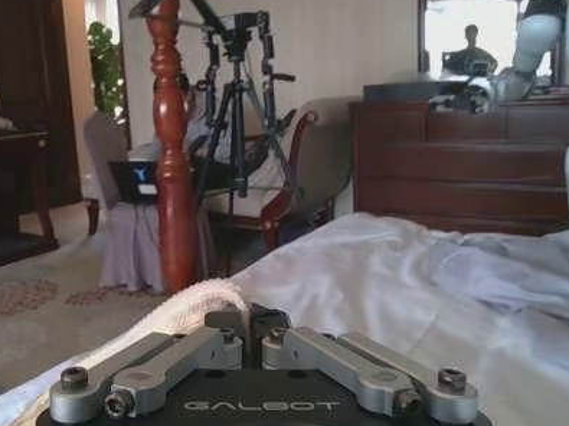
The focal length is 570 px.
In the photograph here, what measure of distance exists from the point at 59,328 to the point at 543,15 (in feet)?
6.978

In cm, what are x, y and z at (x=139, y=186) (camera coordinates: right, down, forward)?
(-73.9, -13.5, 279.6)

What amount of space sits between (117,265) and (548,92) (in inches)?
86.46

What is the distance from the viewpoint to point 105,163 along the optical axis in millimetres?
2794

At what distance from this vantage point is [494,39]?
3.010 metres

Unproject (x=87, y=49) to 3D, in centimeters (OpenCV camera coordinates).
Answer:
(-182.0, -151.1, 497.5)

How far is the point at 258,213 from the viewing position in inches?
127.01

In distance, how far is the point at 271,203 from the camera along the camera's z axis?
3.074 meters

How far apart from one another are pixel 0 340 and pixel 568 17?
7.583 feet

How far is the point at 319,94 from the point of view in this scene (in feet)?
11.690

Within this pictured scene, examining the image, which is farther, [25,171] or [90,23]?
[90,23]

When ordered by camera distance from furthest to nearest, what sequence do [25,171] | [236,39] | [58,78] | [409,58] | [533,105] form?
[58,78], [25,171], [409,58], [533,105], [236,39]

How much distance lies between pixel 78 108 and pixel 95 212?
1.519m

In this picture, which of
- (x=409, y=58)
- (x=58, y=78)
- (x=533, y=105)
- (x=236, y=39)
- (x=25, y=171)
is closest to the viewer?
(x=236, y=39)

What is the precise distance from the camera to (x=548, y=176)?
8.698 feet

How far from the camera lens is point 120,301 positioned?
8.821 ft

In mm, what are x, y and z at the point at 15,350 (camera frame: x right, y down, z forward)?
(-1089, 560, 2185)

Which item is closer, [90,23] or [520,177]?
[520,177]

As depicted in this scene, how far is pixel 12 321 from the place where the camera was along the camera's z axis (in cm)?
245.7

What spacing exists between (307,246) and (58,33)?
426.4 cm

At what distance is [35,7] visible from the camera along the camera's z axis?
452.2 cm

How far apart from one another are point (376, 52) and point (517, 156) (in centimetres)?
106.1
